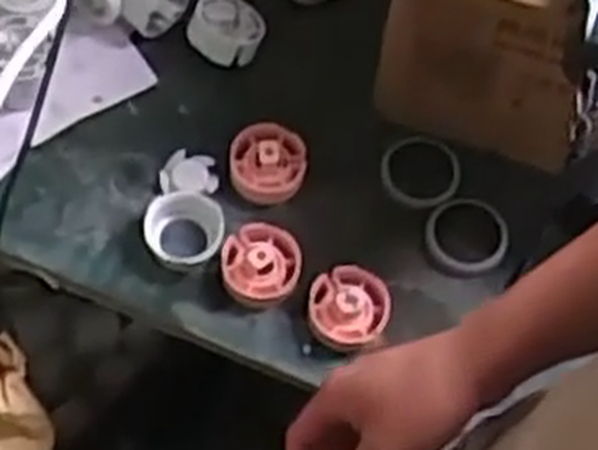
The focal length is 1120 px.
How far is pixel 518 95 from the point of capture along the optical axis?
2.457 ft

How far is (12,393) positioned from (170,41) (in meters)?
0.290

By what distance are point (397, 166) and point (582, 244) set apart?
282 millimetres

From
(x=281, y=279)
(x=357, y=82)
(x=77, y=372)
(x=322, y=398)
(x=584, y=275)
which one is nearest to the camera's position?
(x=584, y=275)

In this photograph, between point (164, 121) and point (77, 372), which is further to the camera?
point (77, 372)

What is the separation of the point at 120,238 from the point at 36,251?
59 mm

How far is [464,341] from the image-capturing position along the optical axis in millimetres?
555

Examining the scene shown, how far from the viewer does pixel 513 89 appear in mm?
747

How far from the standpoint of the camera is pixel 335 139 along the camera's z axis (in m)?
0.827

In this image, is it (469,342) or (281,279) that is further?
(281,279)

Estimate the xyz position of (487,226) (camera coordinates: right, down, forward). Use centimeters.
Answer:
(13.3, 0.1, 79.9)

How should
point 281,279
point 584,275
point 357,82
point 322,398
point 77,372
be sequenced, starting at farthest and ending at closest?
point 77,372
point 357,82
point 281,279
point 322,398
point 584,275

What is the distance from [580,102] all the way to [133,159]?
1.097 feet

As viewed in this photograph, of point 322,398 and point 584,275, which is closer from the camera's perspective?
point 584,275

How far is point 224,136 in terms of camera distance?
32.33 inches

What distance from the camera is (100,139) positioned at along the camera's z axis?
816 millimetres

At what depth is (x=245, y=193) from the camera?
0.809 metres

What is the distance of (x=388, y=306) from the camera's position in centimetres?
76.8

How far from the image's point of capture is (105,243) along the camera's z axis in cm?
78.9

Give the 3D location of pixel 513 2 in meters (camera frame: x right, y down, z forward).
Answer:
(0.125, -0.129, 0.664)

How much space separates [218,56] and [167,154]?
84 millimetres

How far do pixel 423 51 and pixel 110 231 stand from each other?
0.828 feet

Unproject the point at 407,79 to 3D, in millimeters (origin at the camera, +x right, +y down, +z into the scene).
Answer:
(77, -103, 804)
